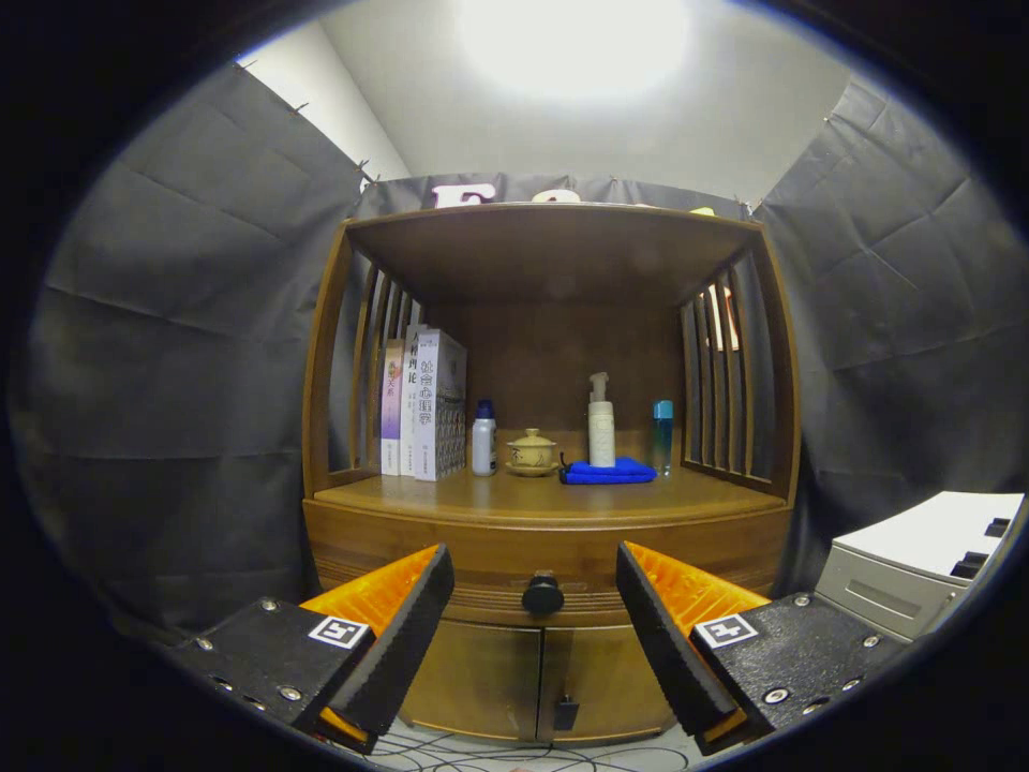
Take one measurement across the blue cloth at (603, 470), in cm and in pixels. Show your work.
Actual span ~ 13.7 cm
Edge pixels: (561, 473), (653, 468)
Apparent span = sqrt((653 - 561)**2 + (473 - 468)**2) = 92 px
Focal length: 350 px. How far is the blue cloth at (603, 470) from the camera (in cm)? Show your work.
Depth = focal length * actual span / apparent span = 350 * 13.7 / 92 = 52.1 cm
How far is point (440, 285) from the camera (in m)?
0.58
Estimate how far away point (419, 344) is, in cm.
49.9
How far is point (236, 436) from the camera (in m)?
0.65
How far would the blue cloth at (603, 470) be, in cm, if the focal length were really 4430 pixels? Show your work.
Depth = focal length * actual span / apparent span = 4430 * 13.7 / 92 = 659.7 cm
